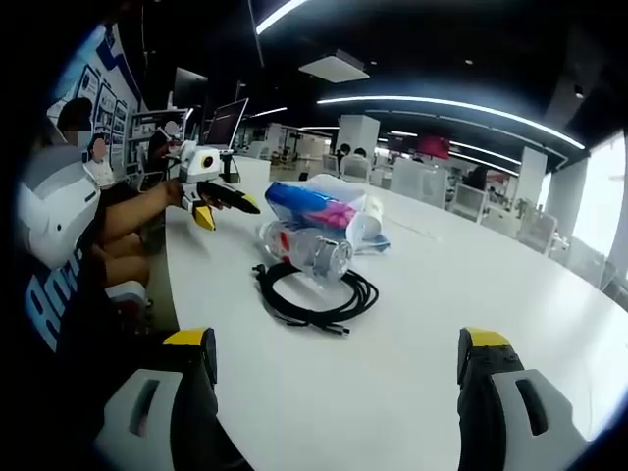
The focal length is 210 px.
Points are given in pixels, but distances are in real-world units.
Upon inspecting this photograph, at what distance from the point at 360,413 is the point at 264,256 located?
0.258 metres

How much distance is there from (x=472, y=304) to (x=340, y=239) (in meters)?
0.234

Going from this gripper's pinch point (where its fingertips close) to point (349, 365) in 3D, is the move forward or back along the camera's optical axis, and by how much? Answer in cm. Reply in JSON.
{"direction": "forward", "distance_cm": 3.5}

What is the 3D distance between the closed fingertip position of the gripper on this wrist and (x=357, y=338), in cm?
8.3

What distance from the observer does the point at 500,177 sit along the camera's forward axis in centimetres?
356.0

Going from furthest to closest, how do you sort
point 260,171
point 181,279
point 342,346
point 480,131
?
point 480,131
point 260,171
point 181,279
point 342,346

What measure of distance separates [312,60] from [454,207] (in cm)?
292.7

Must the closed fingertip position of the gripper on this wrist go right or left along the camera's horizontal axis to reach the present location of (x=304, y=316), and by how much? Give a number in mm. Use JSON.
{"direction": "left", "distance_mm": 40}

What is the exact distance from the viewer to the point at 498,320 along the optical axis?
22.7cm

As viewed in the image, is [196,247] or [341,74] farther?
[341,74]

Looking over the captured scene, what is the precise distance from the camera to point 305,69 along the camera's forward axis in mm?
2481

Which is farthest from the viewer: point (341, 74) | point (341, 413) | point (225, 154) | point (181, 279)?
point (341, 74)

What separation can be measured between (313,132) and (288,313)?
203.52 inches

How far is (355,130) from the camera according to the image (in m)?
4.284

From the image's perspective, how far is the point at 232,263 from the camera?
0.922 feet

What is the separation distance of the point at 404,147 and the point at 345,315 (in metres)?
3.341

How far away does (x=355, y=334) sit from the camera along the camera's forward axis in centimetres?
20.0

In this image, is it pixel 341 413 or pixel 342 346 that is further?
pixel 342 346

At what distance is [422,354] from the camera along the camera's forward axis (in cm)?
17.7

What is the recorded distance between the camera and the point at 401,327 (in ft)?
0.706

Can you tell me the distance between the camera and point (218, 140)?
77.1cm

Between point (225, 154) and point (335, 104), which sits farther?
point (335, 104)

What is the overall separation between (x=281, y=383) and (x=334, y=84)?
434.7 centimetres

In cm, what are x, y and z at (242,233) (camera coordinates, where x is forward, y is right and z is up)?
(38.0, -17.4, 1.2)

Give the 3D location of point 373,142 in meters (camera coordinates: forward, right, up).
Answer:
(4.457, 0.965, 2.263)

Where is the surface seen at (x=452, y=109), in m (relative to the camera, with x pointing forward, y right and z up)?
(2.842, 2.245, 2.420)

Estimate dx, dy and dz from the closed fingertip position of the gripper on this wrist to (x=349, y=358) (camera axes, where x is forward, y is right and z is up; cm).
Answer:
(4.2, 0.5, -5.5)
